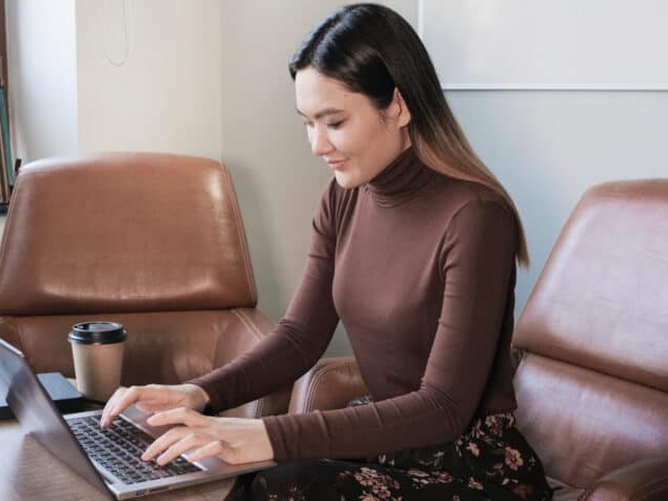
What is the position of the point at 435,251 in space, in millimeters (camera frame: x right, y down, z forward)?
(148, 2, 1488)

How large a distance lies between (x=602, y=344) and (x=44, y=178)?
1299mm

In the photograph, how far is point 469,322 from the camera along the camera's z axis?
1396mm

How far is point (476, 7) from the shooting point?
2.41 m

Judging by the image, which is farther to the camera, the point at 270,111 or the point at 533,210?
the point at 270,111

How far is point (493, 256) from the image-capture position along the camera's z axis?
1.43m

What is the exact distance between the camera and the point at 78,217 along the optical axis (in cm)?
230

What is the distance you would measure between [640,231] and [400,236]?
0.45m

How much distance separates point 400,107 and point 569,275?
522 mm

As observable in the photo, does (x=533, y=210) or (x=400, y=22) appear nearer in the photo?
(x=400, y=22)

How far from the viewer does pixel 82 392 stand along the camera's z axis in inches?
62.9

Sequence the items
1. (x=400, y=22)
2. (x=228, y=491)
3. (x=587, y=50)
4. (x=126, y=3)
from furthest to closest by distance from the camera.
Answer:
(x=126, y=3) → (x=587, y=50) → (x=400, y=22) → (x=228, y=491)

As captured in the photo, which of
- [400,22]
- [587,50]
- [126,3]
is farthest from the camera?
[126,3]

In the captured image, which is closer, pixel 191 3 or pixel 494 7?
pixel 494 7

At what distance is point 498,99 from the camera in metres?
2.40

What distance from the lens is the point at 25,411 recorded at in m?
1.32

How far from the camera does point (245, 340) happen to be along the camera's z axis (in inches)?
86.4

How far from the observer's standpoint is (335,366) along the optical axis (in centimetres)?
188

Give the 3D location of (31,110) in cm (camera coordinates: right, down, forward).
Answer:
(-88, -41, 294)

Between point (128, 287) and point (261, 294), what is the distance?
34.2 inches

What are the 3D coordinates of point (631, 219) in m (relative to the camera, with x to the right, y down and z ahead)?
(0.52, -0.05, 1.77)

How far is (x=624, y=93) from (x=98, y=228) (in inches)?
47.3

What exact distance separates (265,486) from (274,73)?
1.85 m
